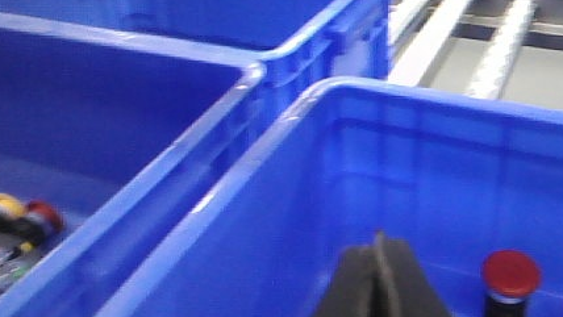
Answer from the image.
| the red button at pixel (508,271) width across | 0.03 m |
